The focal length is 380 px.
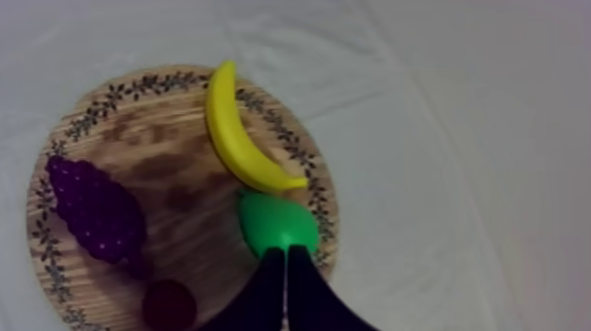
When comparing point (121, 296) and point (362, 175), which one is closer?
point (121, 296)

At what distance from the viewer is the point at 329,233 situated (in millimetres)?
369

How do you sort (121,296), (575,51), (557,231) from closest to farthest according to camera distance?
(121,296) → (575,51) → (557,231)

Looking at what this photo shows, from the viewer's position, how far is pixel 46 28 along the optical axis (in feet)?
1.048

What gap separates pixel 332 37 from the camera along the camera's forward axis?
45.3cm

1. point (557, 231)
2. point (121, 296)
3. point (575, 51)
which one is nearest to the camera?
point (121, 296)

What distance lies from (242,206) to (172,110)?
0.389 feet

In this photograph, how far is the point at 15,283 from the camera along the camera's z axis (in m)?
0.256

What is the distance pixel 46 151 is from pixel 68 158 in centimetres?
2.5

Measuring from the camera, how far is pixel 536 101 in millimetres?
398

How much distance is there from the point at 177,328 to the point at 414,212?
0.294m

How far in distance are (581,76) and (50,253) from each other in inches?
23.70

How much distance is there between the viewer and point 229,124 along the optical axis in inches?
13.19

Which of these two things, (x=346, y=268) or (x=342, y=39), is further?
(x=342, y=39)

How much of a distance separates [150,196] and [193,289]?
0.308ft

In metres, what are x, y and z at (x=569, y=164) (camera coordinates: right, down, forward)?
(0.350, -0.003, 0.387)

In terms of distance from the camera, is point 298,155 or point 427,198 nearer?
point 298,155

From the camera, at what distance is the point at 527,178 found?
0.424m

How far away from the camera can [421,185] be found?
44.5cm

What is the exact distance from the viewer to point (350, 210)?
0.400 meters

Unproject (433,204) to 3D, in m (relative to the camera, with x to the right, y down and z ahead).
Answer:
(0.172, 0.048, 0.445)

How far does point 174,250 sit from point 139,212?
0.054 m

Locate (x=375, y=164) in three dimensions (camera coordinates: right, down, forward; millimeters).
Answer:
(92, -1, 427)
